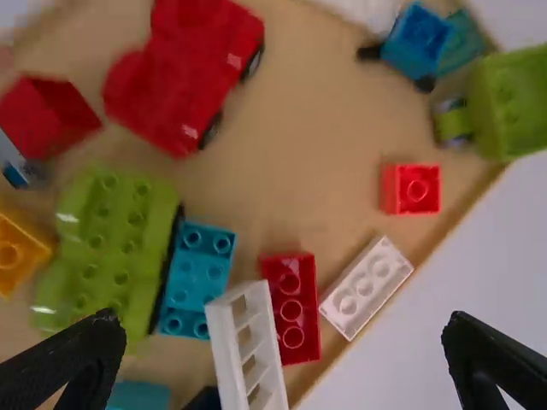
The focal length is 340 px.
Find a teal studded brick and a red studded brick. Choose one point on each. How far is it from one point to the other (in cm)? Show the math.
Teal studded brick: at (196, 277), depth ≈ 18.9 cm
Red studded brick: at (291, 308), depth ≈ 19.8 cm
Difference in the image plane ≈ 5.8 cm
Depth difference = 19.8 - 18.9 = 0.9 cm
Straight-line distance = √(difference in the image plane² + depth difference²) = √(5.8² + 0.9²) = 5.9 cm
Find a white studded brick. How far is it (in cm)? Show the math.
Position in the image: (367, 286)
Opposite edges: (332, 323), (397, 249)
Size in the image = √((397 - 332)² + (323 - 249)²) = 98 px
Real size ≈ 6.5 cm
Distance = focal length × real size / size in the image = 340 × 6.5 / 98 = 22.6 cm
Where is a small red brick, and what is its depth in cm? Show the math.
Position in the image: (411, 189)
Opposite edges: (379, 189), (441, 189)
Size in the image = 441 - 379 = 62 px
Real size ≈ 3.9 cm
Distance = focal length × real size / size in the image = 340 × 3.9 / 62 = 21.4 cm
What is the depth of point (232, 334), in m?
0.157
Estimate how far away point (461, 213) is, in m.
0.244
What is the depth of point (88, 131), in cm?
18.8
